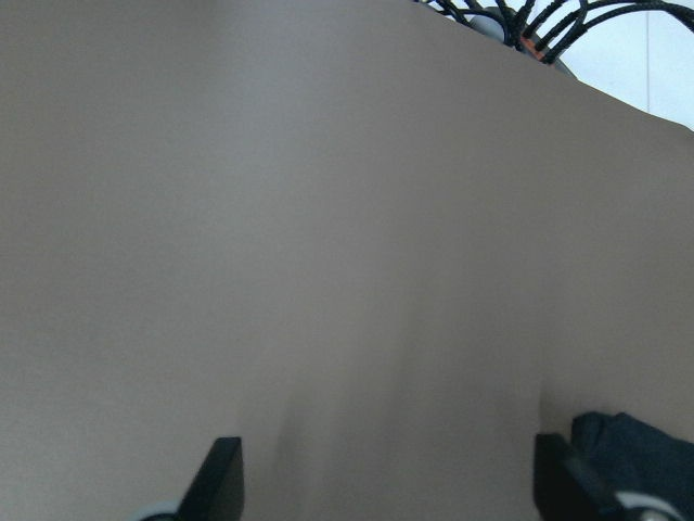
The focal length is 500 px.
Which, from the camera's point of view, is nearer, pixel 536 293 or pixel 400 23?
pixel 536 293

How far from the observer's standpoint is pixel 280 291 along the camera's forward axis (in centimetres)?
21.4

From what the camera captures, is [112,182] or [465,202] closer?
[112,182]

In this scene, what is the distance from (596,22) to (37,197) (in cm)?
37.0

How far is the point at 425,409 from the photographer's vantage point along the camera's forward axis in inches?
8.41

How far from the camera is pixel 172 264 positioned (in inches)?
8.07

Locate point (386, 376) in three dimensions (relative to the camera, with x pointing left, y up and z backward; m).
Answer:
(-0.017, -0.048, -0.214)

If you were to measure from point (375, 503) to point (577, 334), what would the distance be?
13.1 cm

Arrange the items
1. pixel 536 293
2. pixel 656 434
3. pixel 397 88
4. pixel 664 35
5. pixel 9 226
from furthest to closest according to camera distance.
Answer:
pixel 664 35
pixel 397 88
pixel 536 293
pixel 656 434
pixel 9 226

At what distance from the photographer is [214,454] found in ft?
0.431

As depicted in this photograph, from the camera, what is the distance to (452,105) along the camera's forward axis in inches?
11.21

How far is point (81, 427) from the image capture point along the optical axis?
0.573 feet

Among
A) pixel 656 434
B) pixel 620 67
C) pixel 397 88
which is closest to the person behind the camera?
pixel 656 434

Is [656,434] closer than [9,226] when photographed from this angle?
No

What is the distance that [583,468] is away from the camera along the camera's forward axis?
0.127m

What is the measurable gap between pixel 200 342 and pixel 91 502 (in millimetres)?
63

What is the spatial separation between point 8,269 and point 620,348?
0.908 ft

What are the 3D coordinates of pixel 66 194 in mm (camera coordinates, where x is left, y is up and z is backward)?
(113, 28, -203)

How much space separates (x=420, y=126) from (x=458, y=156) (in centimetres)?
2.6

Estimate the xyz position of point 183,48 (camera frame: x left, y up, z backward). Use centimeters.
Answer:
(8.0, 10.5, -24.6)

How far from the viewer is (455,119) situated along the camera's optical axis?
0.924ft

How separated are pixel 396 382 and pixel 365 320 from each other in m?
0.029

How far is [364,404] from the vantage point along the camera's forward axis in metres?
0.207
